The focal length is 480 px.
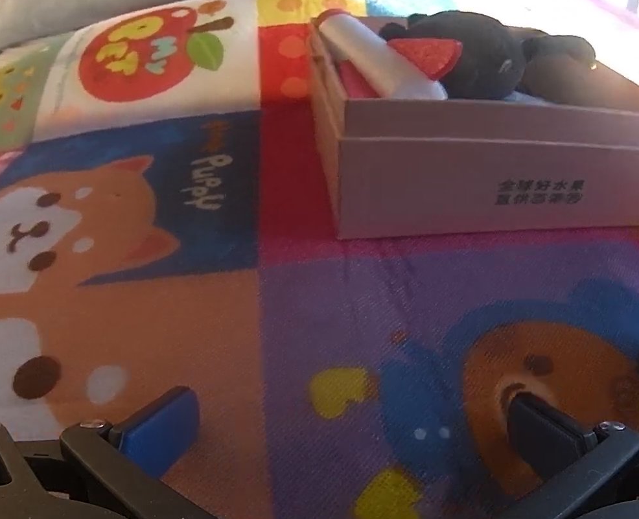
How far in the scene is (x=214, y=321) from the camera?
188mm

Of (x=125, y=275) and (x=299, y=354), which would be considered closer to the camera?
(x=299, y=354)

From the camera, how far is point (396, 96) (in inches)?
7.79

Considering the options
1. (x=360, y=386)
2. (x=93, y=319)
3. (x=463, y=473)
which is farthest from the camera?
(x=93, y=319)

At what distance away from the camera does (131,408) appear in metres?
0.155

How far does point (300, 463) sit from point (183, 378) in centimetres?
5.4

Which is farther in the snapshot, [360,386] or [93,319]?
[93,319]

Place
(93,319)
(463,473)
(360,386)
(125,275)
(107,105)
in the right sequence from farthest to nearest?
1. (107,105)
2. (125,275)
3. (93,319)
4. (360,386)
5. (463,473)

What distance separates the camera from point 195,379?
16.5cm

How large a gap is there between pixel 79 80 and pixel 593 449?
0.442 metres

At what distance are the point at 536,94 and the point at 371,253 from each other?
18.0 centimetres

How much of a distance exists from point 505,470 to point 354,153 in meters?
0.134

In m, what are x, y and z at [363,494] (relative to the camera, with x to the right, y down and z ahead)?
(0.012, 0.069, 0.130)

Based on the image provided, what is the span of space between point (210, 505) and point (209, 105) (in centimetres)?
31.1

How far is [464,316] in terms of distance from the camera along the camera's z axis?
0.187 m

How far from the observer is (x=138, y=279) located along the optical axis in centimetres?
20.9

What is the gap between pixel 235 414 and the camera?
15.4 centimetres

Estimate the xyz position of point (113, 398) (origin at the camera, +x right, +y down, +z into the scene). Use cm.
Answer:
(-7.5, 4.9, 15.8)

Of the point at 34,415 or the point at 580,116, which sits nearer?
the point at 34,415

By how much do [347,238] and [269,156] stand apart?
10.0cm

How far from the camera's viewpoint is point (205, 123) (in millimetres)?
345

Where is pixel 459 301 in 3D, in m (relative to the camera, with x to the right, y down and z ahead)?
(0.057, 0.017, 0.193)

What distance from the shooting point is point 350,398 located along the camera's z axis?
0.158 meters
